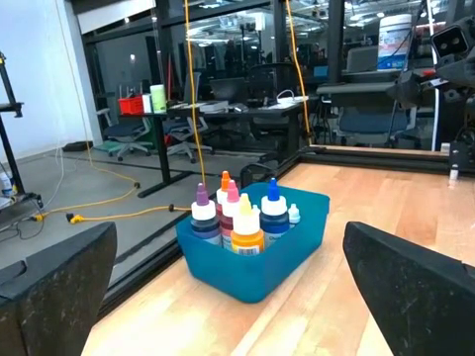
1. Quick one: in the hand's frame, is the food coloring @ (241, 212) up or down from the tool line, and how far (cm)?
8.7 centimeters down
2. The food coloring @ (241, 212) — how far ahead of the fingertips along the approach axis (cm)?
20.3 centimeters
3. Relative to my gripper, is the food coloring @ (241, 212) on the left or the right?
right
